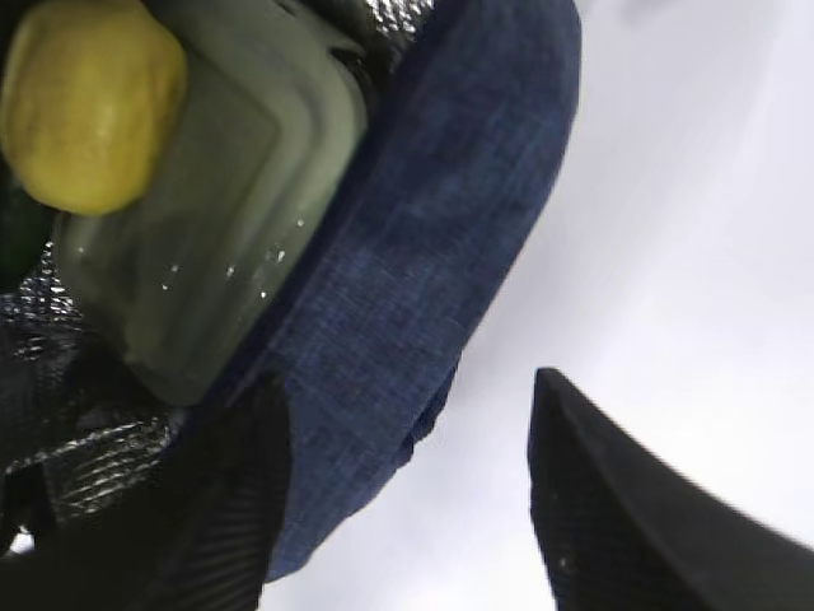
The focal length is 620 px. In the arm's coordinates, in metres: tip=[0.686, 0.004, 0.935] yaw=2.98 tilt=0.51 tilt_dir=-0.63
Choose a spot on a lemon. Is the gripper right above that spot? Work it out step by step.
Lemon: at (94, 83)
Going straight down, the gripper lands at: (556, 280)
Offset right in the image ≈ -0.115 m
Offset up in the image ≈ 0.068 m
Image right, in the arm's axes = (cos(yaw), sin(yaw)) = (cos(2.98), sin(2.98)) = (-0.987, 0.161)
Image up, in the arm's axes = (-sin(yaw), cos(yaw)) = (-0.161, -0.987)
Move = offset right · image right + offset up · image up = -0.115 · (-0.987, 0.161) + 0.068 · (-0.161, -0.987) = (0.103, -0.086) m
Target = tip + move = (0.686, 0.004) + (0.103, -0.086) = (0.789, -0.082) m
Distance to move = √(0.103² + (-0.086)²) = 0.134 m
Lined up (within 0.02 m)? 0.134 ≥ 0.02, so no
